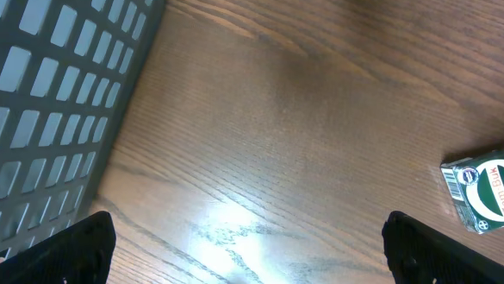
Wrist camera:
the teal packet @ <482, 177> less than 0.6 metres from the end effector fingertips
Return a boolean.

true

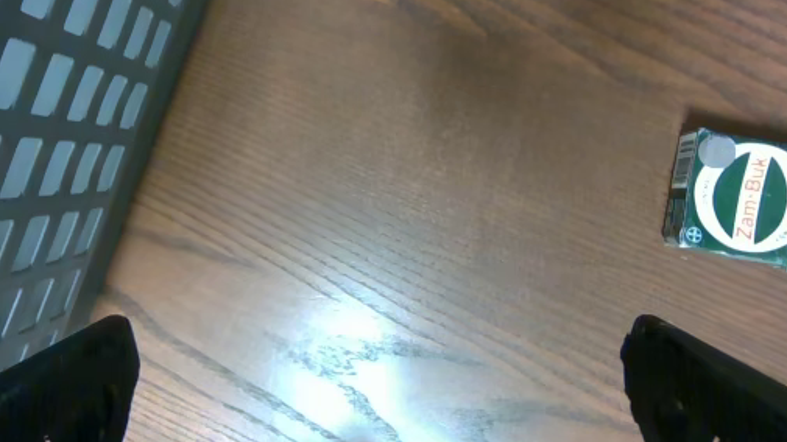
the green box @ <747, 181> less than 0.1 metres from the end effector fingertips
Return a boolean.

false

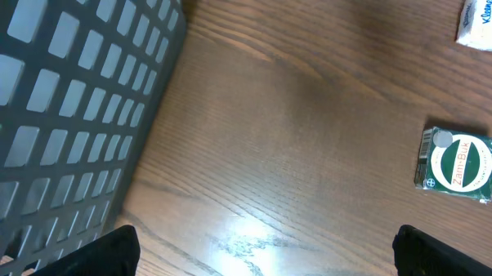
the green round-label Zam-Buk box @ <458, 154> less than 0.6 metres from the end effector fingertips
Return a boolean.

true

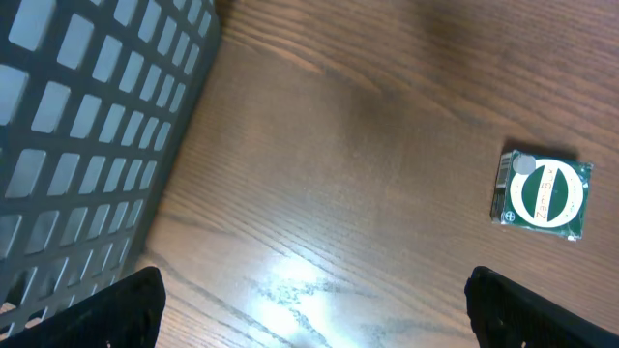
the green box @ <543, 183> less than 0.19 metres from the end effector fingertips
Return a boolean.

false

